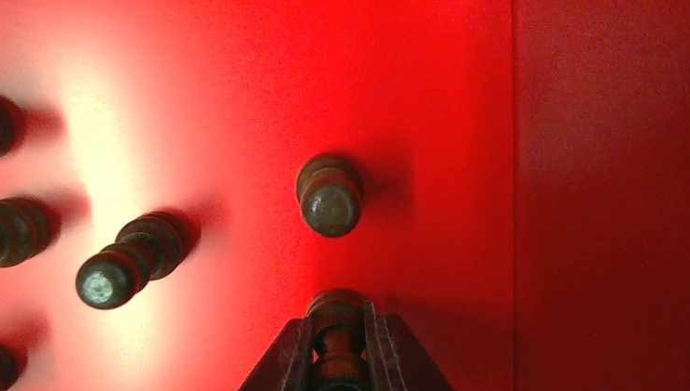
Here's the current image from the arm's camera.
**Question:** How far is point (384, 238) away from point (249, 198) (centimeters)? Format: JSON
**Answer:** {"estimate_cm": 3.4}

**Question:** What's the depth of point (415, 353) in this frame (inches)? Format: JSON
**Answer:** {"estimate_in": 2.8}

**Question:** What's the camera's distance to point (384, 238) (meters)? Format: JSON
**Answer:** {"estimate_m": 0.098}

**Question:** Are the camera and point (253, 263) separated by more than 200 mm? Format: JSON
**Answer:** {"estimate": false}

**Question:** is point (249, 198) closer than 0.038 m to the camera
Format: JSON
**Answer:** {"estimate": false}

